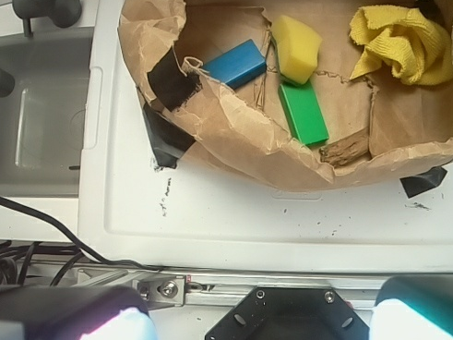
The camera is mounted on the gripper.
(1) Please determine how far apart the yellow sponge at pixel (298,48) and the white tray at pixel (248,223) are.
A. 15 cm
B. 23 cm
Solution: A
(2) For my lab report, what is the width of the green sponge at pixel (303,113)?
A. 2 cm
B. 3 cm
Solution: B
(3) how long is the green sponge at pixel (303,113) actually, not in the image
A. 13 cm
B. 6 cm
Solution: B
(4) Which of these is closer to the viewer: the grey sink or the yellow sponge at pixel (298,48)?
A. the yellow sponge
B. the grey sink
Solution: A
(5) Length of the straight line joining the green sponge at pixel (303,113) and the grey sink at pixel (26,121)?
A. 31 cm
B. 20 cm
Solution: A
